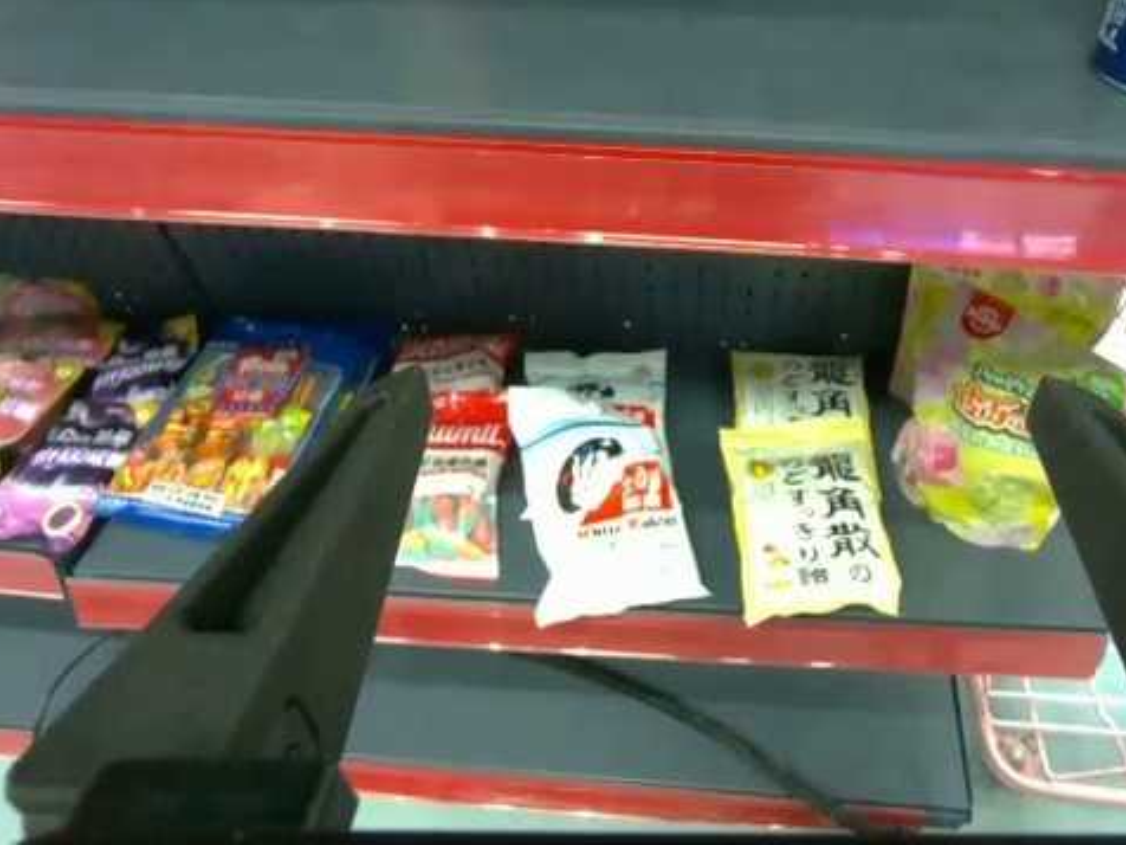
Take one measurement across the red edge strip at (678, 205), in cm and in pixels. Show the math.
Real size ≈ 3.6 cm
Edge pixels: (676, 247), (681, 153)
Size in the image = √((681 − 676)² + (247 − 153)²) = 94 px
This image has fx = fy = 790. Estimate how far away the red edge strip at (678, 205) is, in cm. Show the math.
Depth = focal length × real size ÷ size in the image = 790 × 3.6 ÷ 94 = 30.3 cm
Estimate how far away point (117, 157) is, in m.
0.322
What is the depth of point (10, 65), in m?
0.343
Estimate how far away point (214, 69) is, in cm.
33.7
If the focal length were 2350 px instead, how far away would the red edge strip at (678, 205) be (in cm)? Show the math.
Depth = focal length × real size ÷ size in the image = 2350 × 3.6 ÷ 94 = 90.0 cm
